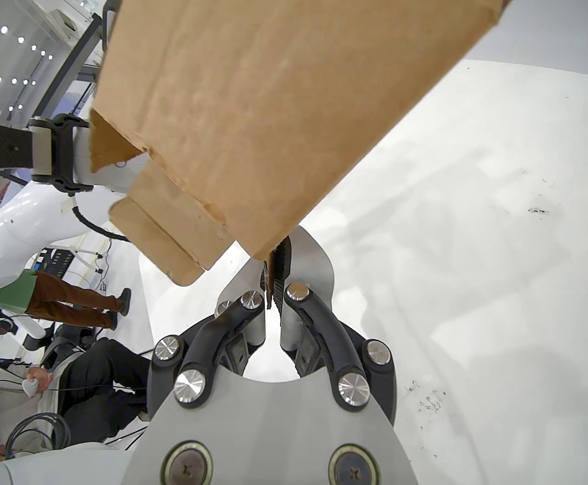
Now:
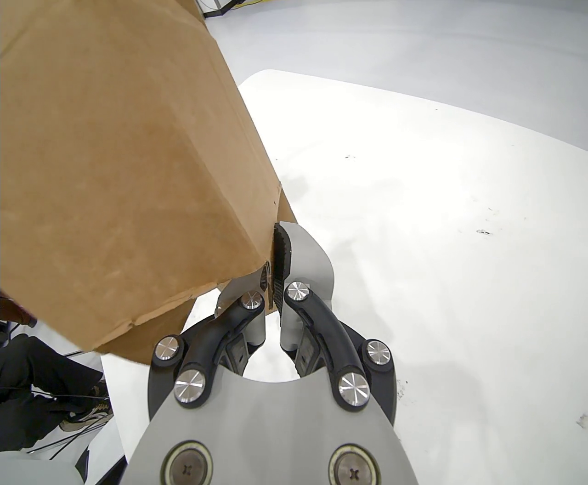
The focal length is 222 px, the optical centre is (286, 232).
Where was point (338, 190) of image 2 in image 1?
[359, 181]
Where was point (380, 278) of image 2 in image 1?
[410, 275]
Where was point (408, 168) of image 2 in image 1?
[437, 143]
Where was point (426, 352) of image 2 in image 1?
[467, 360]
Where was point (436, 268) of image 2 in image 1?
[477, 261]
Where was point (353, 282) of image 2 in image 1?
[379, 281]
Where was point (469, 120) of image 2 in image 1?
[509, 73]
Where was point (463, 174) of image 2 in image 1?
[506, 141]
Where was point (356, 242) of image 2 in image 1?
[381, 236]
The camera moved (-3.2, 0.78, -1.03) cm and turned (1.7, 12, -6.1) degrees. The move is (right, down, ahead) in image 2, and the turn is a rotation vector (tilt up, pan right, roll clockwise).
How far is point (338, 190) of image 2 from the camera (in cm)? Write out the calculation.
In image 1: (359, 181)
Lens distortion: small
Corrected for the turn = (359, 181) rotated by (-1.7, -12, 6.1) degrees = (314, 195)
Parallax in x = 314 − 338 = -24 px
Pixels from centre = 314 − 286 = 28 px
Depth = (focal length × move right − pixels from centre × move ahead) ÷ parallax = (222 × (-3.2) − 28 × (-1.03)) ÷ (-24) = (-710.4 − (-28.84)) ÷ (-24) = -681.56 ÷ (-24) = 28.4 cm
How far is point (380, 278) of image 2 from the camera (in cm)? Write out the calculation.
In image 1: (410, 275)
Lens distortion: small
Corrected for the turn = (410, 275) rotated by (-1.7, -12, 6.1) degrees = (350, 288)
Parallax in x = 350 − 380 = -30 px
Pixels from centre = 350 − 286 = 64 px
Depth = (focal length × move right − pixels from centre × move ahead) ÷ parallax = (222 × (-3.2) − 64 × (-1.03)) ÷ (-30) = (-710.4 − (-65.92)) ÷ (-30) = -644.48 ÷ (-30) = 21.5 cm
